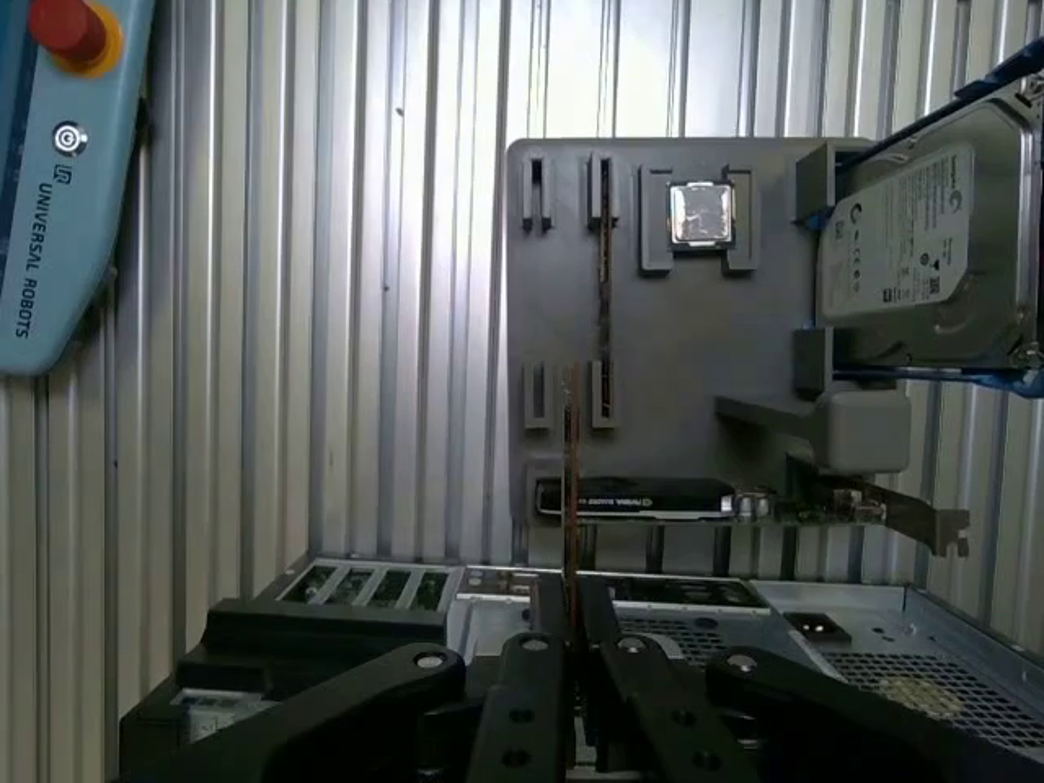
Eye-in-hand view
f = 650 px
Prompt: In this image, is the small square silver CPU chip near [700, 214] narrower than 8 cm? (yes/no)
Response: yes

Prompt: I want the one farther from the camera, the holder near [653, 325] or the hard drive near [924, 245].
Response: the holder

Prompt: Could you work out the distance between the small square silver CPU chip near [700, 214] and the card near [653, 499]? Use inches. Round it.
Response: 6 in

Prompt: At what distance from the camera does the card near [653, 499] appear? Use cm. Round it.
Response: 29 cm

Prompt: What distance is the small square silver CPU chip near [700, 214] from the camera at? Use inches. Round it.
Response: 13 in

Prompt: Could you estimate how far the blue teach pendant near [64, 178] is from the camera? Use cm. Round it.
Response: 32 cm

